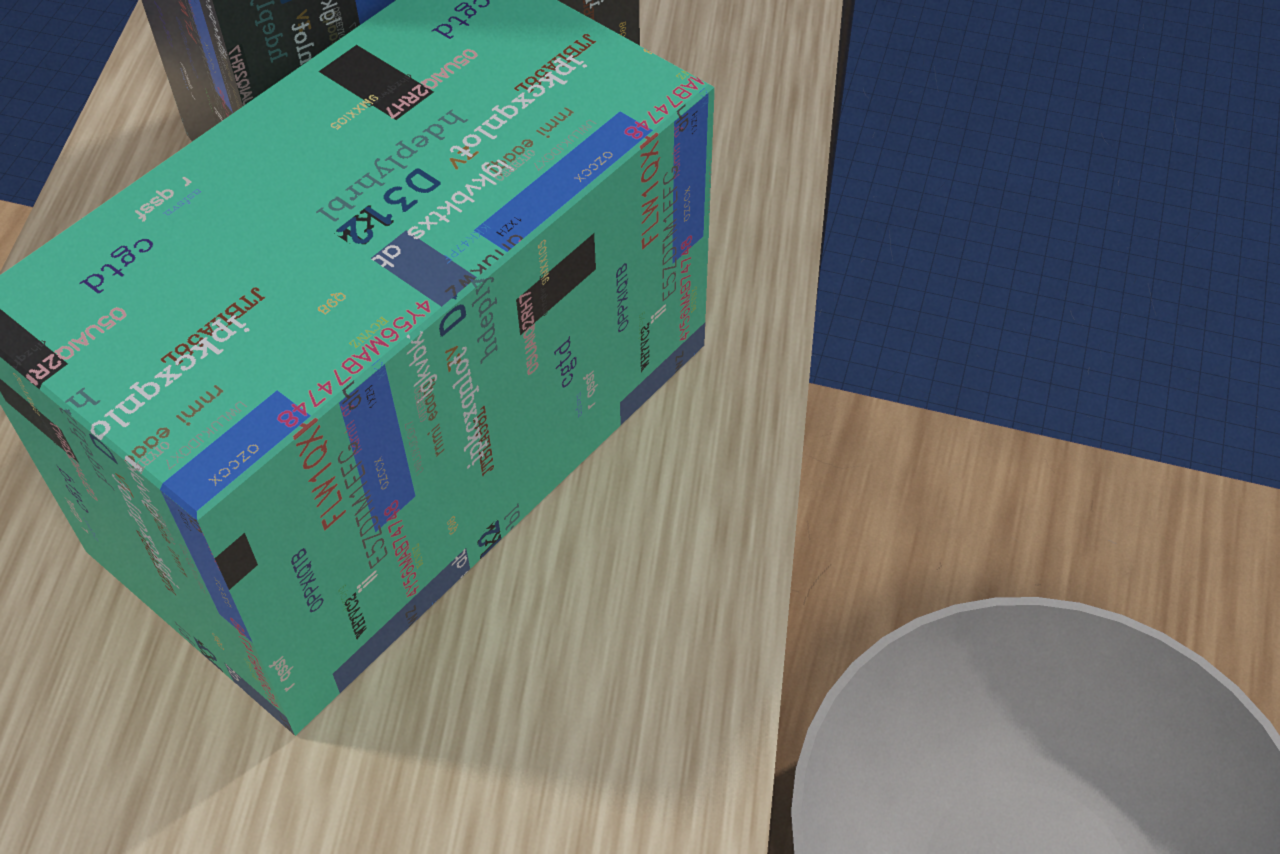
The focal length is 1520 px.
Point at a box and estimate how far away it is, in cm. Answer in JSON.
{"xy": [364, 328], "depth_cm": 24.2}
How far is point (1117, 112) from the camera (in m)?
1.89
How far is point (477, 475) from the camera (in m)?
0.28
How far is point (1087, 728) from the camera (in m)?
0.51
